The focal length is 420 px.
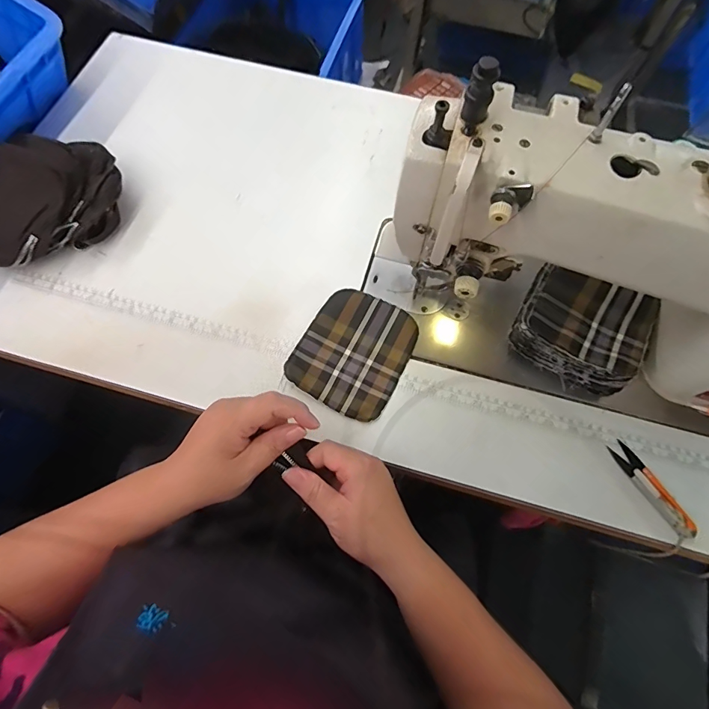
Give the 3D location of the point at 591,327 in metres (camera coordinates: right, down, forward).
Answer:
(0.253, -0.028, 0.446)

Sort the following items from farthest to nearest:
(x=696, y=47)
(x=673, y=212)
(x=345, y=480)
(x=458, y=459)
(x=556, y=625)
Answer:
(x=696, y=47) > (x=556, y=625) > (x=458, y=459) > (x=345, y=480) > (x=673, y=212)

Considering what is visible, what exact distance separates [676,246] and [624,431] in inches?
8.84

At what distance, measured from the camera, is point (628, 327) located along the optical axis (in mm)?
444

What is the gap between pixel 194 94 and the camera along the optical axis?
0.604 metres

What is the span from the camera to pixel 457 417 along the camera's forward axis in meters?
0.447

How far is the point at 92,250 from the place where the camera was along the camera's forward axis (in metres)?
0.507

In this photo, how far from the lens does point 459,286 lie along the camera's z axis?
358 mm

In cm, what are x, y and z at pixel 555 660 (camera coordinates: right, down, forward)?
(42.6, 65.0, 88.5)

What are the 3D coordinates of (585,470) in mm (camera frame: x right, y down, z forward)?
(237, 119, 428)

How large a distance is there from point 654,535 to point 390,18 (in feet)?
5.353

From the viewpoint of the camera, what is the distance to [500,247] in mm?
339

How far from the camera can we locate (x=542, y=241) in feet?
1.057

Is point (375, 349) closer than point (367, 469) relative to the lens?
No

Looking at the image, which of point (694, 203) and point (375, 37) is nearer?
point (694, 203)

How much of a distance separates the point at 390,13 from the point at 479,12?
0.327 meters

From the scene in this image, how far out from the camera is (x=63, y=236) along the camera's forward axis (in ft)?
1.584

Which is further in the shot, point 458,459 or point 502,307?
point 502,307

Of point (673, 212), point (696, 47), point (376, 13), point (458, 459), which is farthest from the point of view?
point (376, 13)

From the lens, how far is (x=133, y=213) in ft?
1.723

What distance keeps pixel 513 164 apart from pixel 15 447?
0.904 meters

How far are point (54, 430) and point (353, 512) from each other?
2.317 feet
